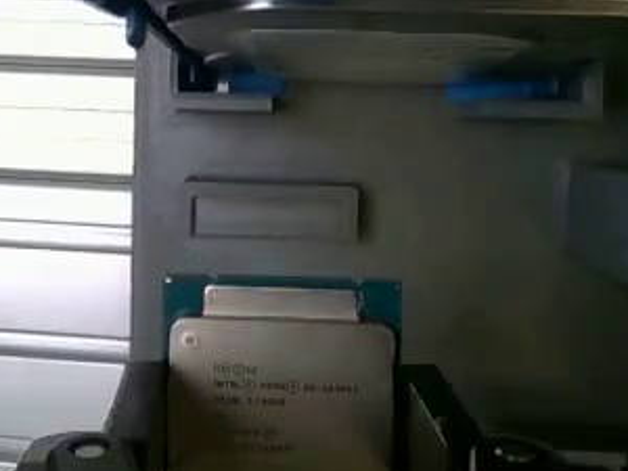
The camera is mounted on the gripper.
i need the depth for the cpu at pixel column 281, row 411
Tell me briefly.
Maybe 0.142 metres.
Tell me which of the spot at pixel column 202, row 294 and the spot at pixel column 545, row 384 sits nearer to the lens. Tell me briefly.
Looks like the spot at pixel column 202, row 294.
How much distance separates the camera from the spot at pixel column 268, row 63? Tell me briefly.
Close to 0.219 metres.
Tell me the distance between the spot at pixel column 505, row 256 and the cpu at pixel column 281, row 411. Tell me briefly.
Best guess: 0.156 metres.
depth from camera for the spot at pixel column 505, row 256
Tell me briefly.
That's 0.281 metres.
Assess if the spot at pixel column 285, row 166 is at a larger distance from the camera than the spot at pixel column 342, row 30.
Yes
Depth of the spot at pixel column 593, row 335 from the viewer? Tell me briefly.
0.285 metres or so.
